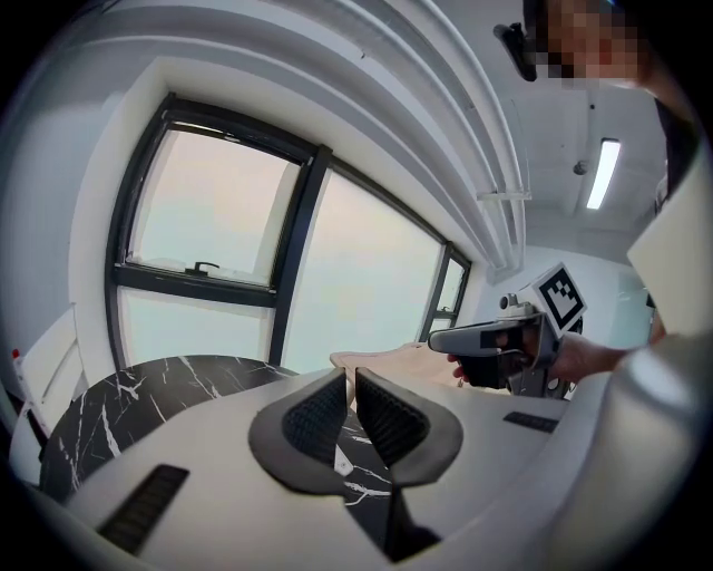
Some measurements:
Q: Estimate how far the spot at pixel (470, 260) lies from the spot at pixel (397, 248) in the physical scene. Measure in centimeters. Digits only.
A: 166.2
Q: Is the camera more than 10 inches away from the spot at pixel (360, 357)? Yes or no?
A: yes
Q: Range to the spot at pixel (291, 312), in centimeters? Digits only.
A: 96.9
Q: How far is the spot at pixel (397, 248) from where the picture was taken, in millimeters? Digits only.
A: 1373
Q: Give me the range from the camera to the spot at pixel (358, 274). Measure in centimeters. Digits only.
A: 119.7
